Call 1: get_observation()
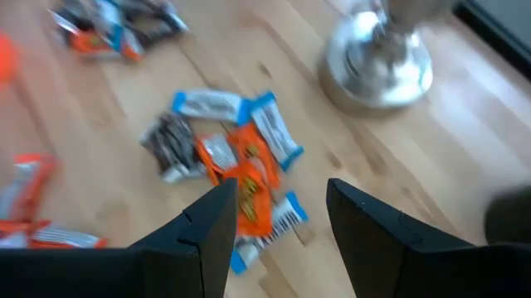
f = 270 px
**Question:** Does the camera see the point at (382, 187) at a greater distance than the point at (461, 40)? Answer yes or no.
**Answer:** no

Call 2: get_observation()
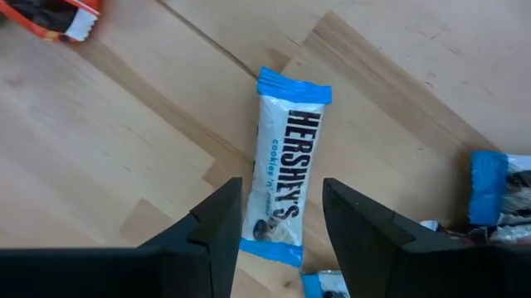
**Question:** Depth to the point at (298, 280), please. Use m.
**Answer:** The point at (298, 280) has a depth from the camera of 0.150 m.

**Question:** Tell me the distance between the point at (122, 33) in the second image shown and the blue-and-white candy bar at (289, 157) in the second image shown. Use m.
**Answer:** The real-world distance between the point at (122, 33) in the second image shown and the blue-and-white candy bar at (289, 157) in the second image shown is approximately 0.100 m.

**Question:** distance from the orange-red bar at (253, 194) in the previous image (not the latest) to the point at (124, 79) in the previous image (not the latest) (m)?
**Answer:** Between the orange-red bar at (253, 194) in the previous image (not the latest) and the point at (124, 79) in the previous image (not the latest), the distance is 0.223 m.

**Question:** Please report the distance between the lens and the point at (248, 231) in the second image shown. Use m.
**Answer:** The point at (248, 231) in the second image shown lies at roughly 0.132 m from the camera.

